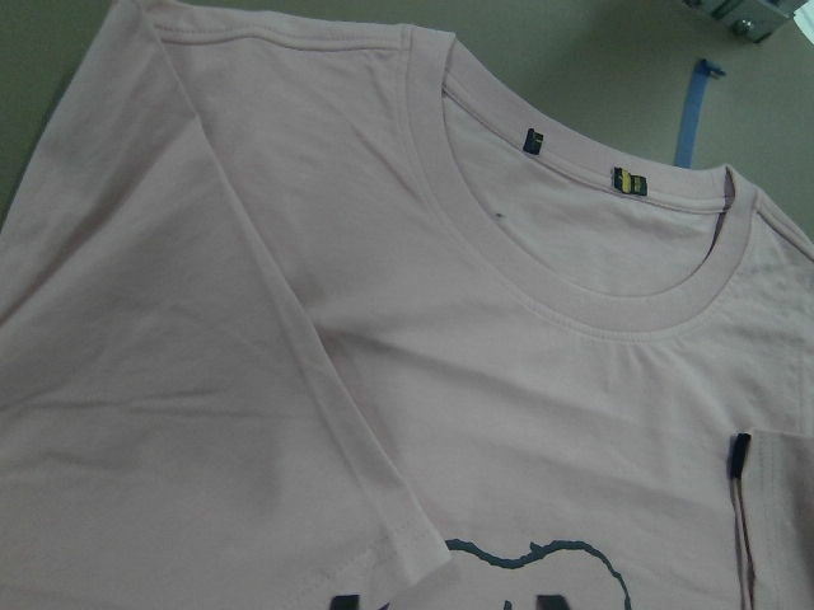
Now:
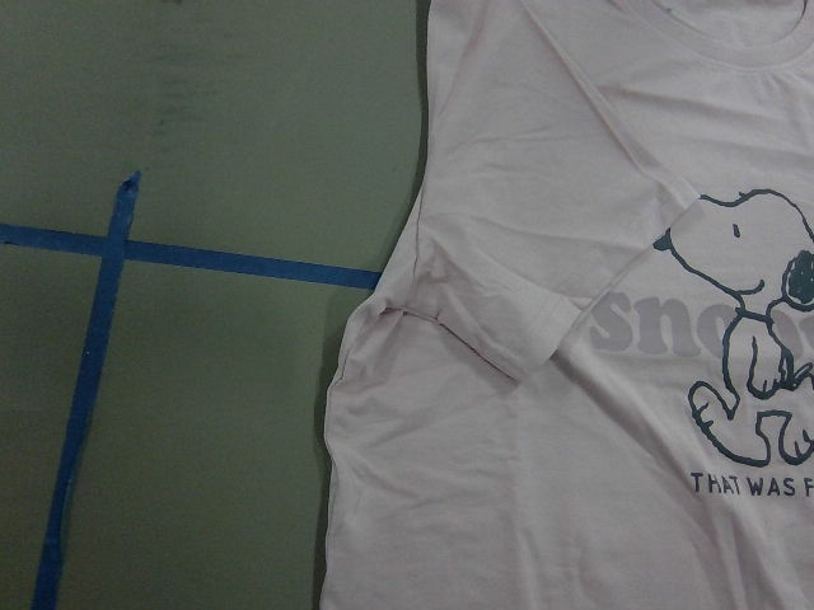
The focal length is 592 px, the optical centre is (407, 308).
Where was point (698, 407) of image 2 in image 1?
out of view
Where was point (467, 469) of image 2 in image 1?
out of view
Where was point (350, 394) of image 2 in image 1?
out of view
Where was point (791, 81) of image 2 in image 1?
[664, 362]
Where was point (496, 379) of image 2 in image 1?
out of view
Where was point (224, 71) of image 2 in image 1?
out of view
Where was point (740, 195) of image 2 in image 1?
[532, 548]
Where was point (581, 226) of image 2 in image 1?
[212, 591]
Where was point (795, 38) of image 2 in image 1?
[687, 293]
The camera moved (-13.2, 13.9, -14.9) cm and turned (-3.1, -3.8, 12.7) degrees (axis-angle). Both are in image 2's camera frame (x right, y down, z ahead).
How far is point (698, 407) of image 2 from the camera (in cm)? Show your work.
Match in image 1: out of view, so can't triangulate
Estimated depth ~ 33.6 cm
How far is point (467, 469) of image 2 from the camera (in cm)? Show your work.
Match in image 1: out of view, so can't triangulate
Estimated depth ~ 30.3 cm
